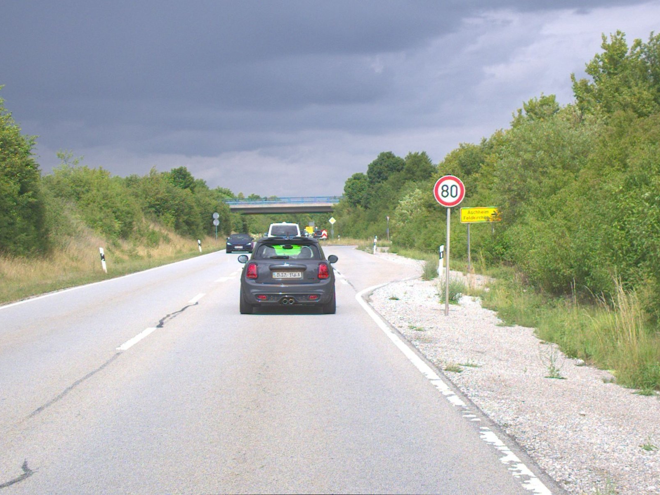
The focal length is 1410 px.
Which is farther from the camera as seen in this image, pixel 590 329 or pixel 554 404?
pixel 590 329

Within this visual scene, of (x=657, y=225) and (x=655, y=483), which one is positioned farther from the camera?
(x=657, y=225)

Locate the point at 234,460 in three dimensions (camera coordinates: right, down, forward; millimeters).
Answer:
(-646, 1420, 9502)

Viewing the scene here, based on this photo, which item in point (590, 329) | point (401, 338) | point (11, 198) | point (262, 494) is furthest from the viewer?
point (11, 198)

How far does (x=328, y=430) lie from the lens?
10.8 m

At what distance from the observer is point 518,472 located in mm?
8939

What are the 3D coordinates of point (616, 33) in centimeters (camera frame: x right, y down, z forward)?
(1087, -809, 5384)

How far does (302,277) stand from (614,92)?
2821 centimetres

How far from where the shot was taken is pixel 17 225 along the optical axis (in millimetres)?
50578

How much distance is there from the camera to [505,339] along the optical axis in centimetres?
2158

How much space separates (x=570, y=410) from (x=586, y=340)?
8.48 meters

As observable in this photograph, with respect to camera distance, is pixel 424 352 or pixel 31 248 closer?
pixel 424 352

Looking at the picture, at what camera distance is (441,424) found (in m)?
11.1

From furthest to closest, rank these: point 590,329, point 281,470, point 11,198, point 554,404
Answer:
point 11,198
point 590,329
point 554,404
point 281,470

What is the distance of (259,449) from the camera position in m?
9.86

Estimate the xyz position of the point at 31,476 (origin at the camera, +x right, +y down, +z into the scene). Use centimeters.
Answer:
(-186, 142, 879)

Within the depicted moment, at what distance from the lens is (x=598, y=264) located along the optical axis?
25.4 m

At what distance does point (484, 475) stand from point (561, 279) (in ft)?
70.2

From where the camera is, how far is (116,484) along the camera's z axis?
8.56m

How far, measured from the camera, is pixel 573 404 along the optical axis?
44.1ft

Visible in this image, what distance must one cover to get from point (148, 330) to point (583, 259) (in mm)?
9882

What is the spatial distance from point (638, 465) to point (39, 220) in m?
46.1

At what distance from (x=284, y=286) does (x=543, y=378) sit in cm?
887
